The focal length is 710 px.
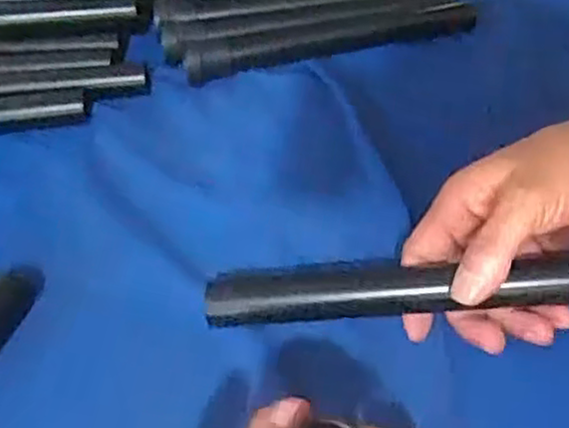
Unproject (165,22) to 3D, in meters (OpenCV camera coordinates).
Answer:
(-0.094, -0.156, 0.586)

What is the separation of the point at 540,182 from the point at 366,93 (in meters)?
0.225

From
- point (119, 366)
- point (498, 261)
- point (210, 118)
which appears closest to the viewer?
point (498, 261)

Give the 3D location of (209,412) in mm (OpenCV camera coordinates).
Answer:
(-33, 94, 370)

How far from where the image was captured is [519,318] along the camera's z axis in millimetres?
363

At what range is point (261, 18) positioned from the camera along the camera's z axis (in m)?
0.602

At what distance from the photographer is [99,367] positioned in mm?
388

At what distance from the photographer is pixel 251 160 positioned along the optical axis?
1.656 feet

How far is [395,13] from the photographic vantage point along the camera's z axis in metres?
0.597

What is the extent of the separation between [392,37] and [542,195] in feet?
0.916

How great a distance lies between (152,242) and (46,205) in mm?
77

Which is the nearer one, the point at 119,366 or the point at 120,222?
the point at 119,366

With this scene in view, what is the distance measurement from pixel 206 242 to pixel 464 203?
162 mm

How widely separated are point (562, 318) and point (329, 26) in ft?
1.077

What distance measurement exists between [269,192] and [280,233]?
0.040 meters

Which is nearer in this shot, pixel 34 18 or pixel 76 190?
pixel 76 190

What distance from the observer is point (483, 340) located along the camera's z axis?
364 millimetres

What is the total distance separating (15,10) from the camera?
1.946 feet

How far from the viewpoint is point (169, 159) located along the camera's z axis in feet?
1.655

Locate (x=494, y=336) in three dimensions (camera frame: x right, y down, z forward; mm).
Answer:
(108, 63, 362)

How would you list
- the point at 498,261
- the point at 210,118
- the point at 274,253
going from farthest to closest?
the point at 210,118 → the point at 274,253 → the point at 498,261

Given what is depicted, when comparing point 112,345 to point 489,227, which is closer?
point 489,227

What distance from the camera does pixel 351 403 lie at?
370mm
